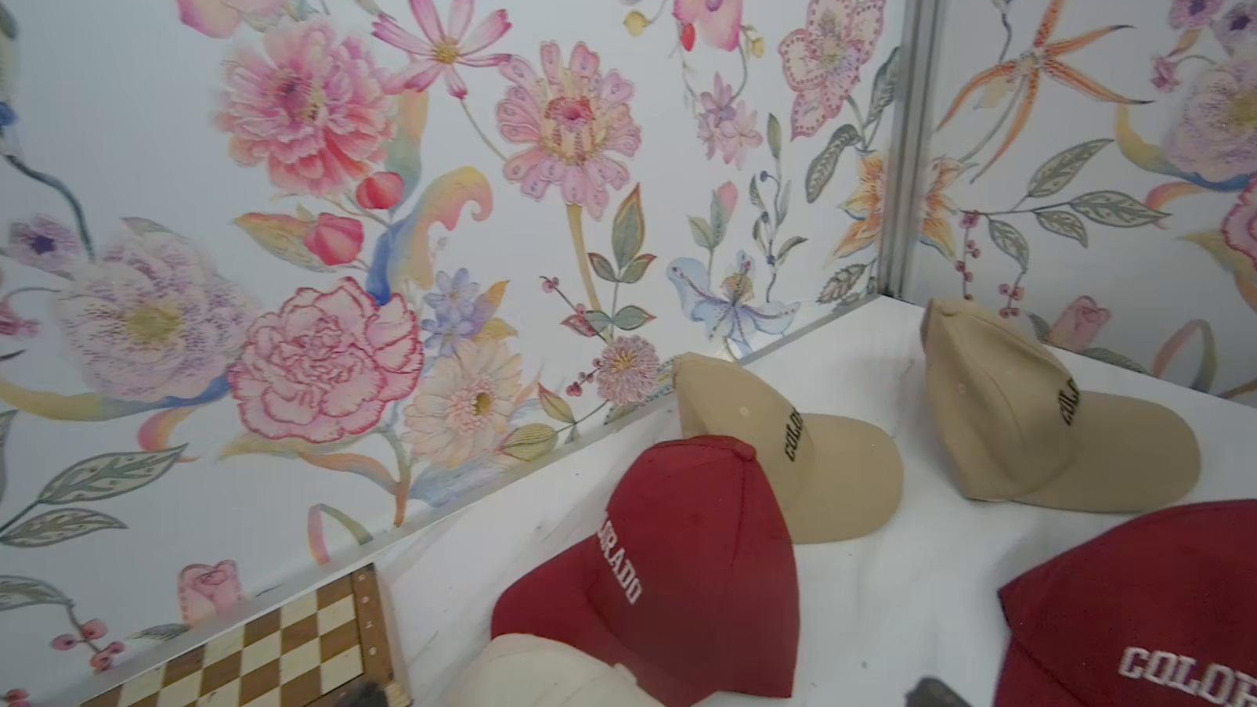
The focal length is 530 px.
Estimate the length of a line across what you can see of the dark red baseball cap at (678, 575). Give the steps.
Real size ≈ 22.0 cm
Opposite edges: (499, 600), (794, 559)
Size in the image = √((794 − 499)² + (600 − 559)²) = 298 px
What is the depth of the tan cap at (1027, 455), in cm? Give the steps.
Real size ≈ 12.5 cm
Opposite edges: (1003, 499), (1071, 376)
Size in the image = √((1071 − 1003)² + (499 − 376)²) = 141 px
Distance from the camera = focal length × real size / size in the image = 530 × 12.5 / 141 = 47.0 cm
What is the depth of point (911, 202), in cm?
77.4
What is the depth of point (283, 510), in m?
0.48
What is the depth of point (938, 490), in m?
0.47
